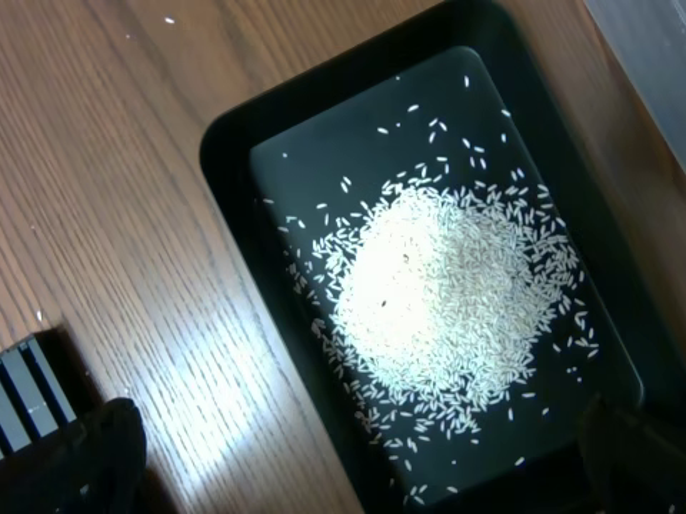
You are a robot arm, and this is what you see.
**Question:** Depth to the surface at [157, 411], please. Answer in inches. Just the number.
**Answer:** 11.8

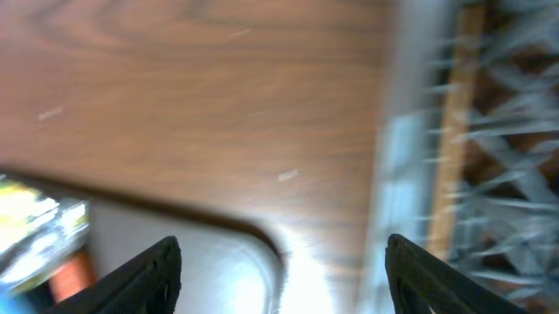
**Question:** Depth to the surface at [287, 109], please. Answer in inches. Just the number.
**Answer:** 10.1

